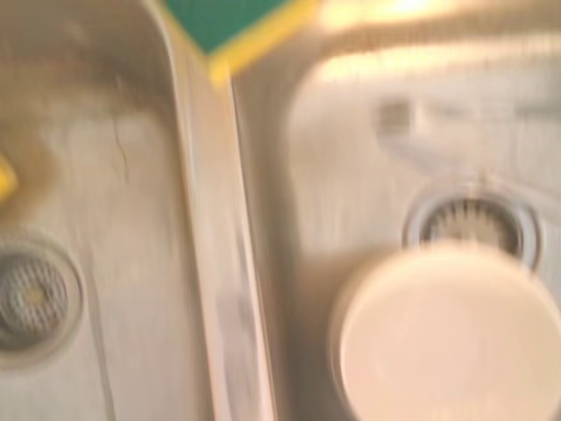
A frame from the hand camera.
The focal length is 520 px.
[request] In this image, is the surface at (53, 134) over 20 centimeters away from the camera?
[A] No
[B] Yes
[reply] B
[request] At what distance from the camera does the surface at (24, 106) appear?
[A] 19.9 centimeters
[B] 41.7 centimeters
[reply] B
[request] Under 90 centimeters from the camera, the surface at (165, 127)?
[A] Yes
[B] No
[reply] A
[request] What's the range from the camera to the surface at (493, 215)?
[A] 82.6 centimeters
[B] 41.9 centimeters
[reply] B
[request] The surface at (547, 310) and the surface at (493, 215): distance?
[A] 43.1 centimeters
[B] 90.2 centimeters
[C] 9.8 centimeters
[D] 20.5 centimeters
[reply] C
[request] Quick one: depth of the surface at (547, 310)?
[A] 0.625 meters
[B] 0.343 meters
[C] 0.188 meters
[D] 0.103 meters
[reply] B
